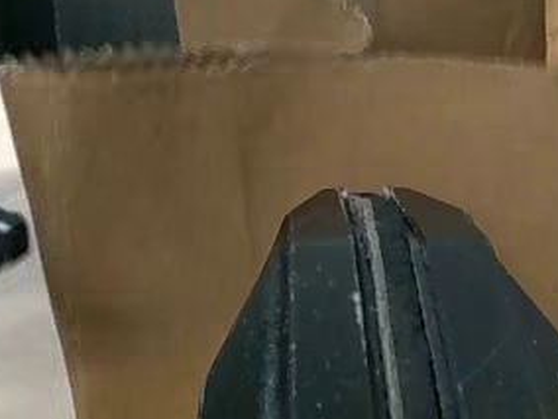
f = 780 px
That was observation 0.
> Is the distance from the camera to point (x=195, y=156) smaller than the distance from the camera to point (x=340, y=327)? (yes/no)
No.
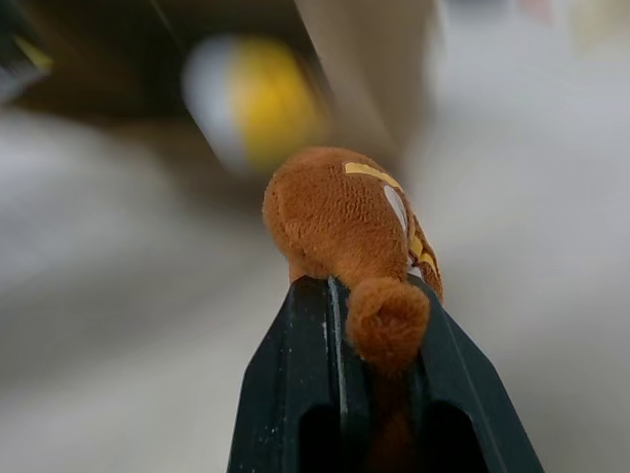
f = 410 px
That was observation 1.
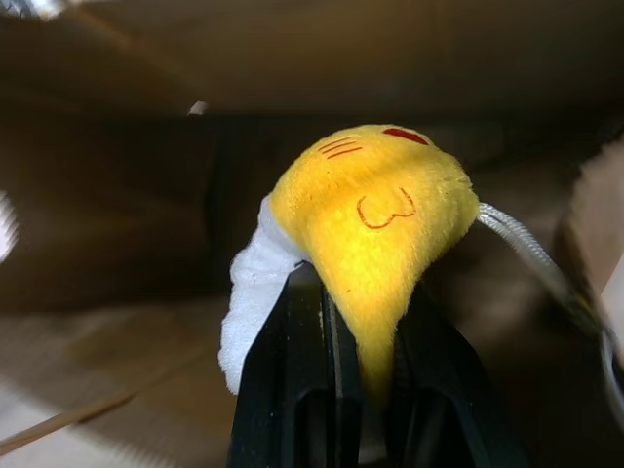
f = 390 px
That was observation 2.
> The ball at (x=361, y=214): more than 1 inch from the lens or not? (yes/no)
Yes.
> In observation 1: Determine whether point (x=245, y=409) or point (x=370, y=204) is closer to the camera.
Pretty sure it's point (x=245, y=409).
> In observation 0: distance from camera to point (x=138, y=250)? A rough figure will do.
Estimated at 4 inches.
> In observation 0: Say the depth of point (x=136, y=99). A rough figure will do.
Looks like 4 inches.
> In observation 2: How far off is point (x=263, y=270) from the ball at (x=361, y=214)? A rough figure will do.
Roughly 2 inches.
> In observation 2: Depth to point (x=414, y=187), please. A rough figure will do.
Its depth is about 3 inches.
